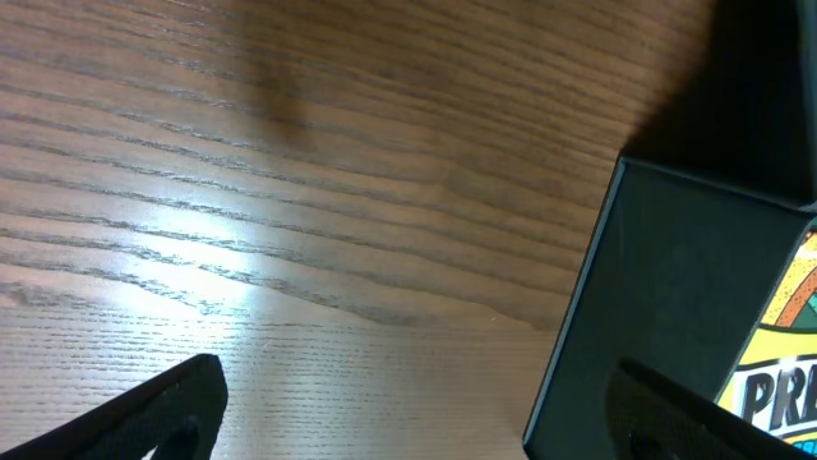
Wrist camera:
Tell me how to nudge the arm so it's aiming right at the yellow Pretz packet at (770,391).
Slide 132 mm right and 47 mm down.
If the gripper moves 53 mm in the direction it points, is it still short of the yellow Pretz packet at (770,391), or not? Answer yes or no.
No.
